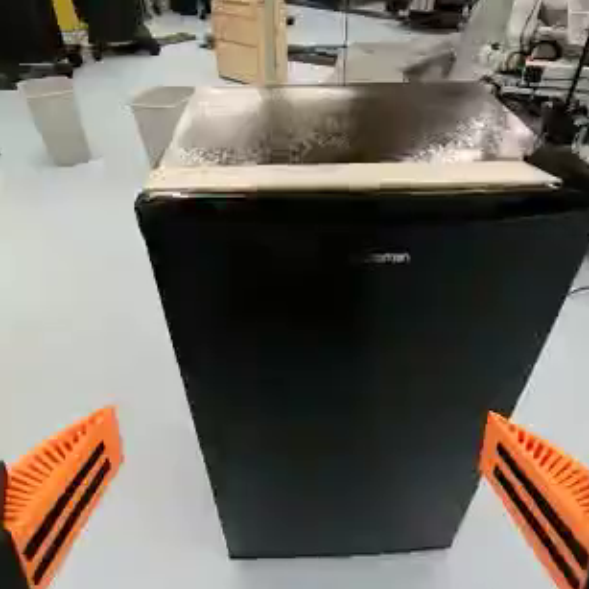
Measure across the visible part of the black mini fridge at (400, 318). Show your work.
Actual size: about 45.8 cm
Opposite edges: (167, 325), (556, 314)
Size in the image = sqrt((556 - 167)^2 + (325 - 314)^2) = 389 px
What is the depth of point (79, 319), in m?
1.513
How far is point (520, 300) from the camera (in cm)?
52.5
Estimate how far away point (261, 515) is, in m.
0.822
